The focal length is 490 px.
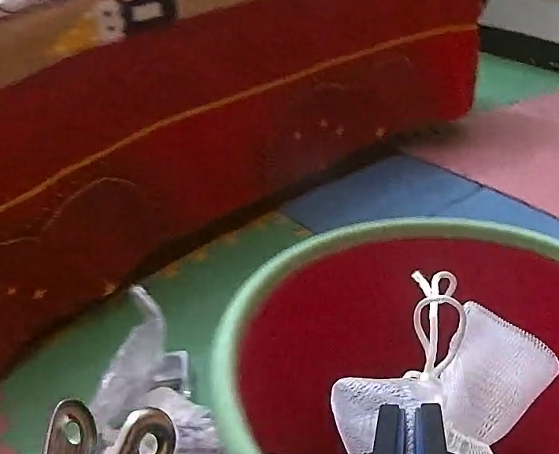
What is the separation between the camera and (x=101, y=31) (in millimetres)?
574

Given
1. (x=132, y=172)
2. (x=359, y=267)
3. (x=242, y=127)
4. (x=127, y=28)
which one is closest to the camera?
(x=359, y=267)

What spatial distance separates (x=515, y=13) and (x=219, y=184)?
163.2 cm

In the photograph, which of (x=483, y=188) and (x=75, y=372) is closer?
(x=75, y=372)

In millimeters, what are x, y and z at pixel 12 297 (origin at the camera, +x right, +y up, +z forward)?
(-389, -81, 614)

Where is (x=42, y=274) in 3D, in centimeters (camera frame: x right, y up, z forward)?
(-34.5, -5.4, 63.4)

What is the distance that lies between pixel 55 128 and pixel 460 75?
2.781ft

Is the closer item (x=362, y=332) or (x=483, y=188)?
(x=362, y=332)

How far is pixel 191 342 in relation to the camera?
63.1cm

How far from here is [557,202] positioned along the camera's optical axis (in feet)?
2.654

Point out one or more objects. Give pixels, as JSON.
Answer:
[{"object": "white mesh pouch", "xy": [476, 372]}]

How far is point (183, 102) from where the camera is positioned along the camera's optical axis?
0.688 m

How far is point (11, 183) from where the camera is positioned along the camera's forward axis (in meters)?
0.570

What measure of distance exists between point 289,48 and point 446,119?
1.537ft

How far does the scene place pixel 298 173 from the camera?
2.851ft

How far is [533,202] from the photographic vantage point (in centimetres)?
81.7

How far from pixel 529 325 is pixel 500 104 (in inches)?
46.48

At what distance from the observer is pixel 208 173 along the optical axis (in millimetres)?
759
